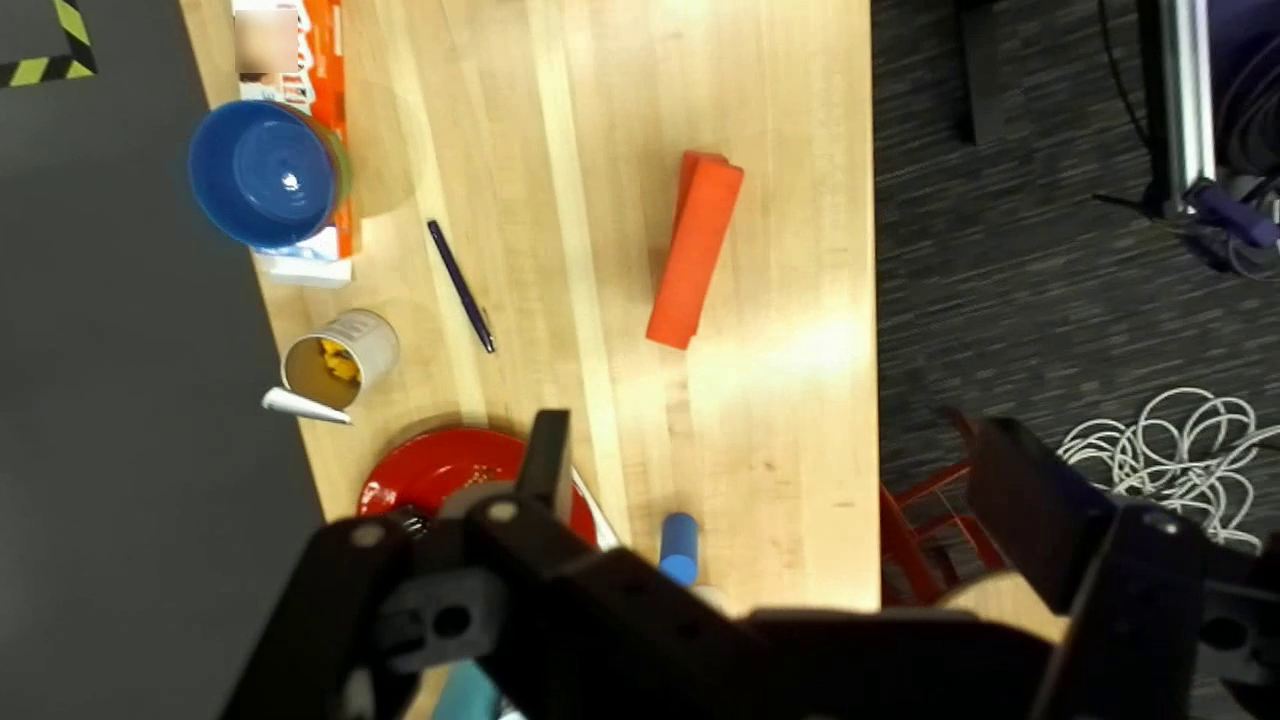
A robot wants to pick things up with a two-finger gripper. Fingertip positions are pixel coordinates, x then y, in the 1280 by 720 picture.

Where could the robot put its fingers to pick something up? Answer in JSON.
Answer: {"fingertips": [[660, 240], [727, 260]]}

